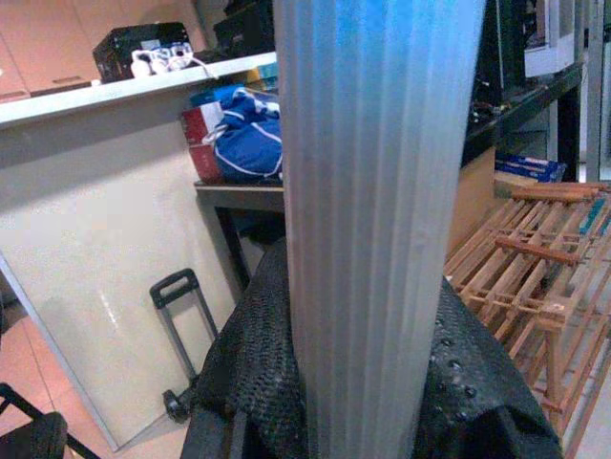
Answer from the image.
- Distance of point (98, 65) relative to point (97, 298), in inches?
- Around 34.2 inches
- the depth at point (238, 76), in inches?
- Around 46.1 inches
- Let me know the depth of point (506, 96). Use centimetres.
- Around 105.1 centimetres
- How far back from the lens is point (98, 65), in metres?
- Around 1.412 metres
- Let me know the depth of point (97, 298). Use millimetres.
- Around 1091 millimetres
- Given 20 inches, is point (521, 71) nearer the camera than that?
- No
